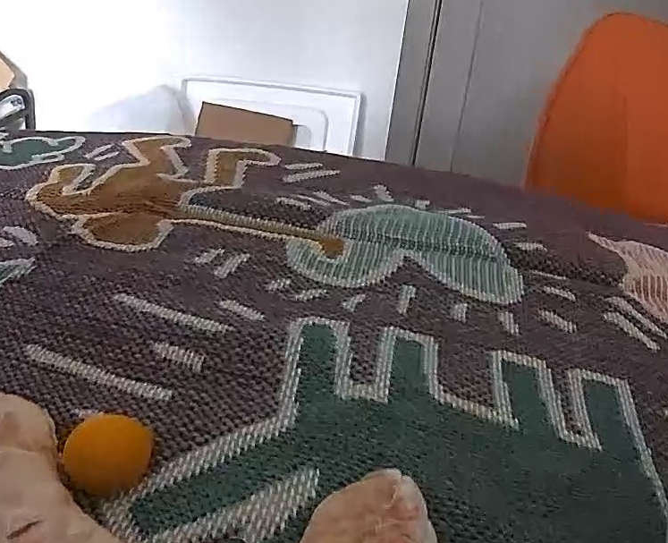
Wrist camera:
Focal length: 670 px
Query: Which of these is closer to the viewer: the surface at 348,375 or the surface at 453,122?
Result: the surface at 348,375
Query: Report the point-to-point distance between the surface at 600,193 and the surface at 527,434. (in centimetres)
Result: 47.9 centimeters
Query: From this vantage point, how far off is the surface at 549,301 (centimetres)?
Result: 30.8 centimeters
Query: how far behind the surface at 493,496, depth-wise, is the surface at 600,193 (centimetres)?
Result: 44.2 centimeters
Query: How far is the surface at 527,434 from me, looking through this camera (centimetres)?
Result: 21.8 centimeters
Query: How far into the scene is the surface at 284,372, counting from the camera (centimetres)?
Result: 23.5 centimeters
